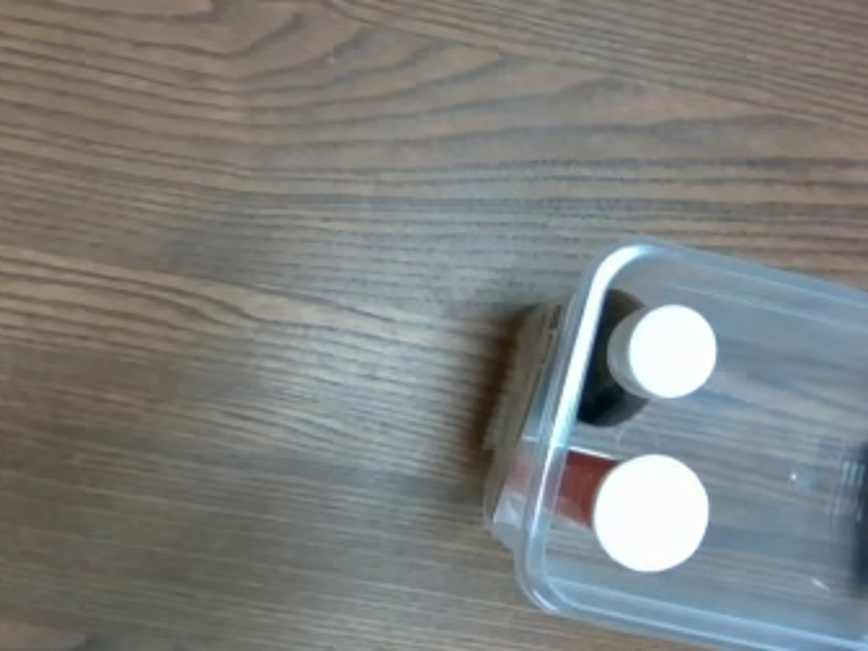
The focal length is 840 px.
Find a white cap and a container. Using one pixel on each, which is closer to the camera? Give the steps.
White cap: at (652, 510), depth ≈ 24.6 cm
Container: at (858, 370), depth ≈ 39.6 cm
Compare the depths: 24.6 < 39.6
Closer: white cap
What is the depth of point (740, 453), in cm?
39.5
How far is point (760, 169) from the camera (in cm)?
38.7
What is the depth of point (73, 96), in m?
0.356
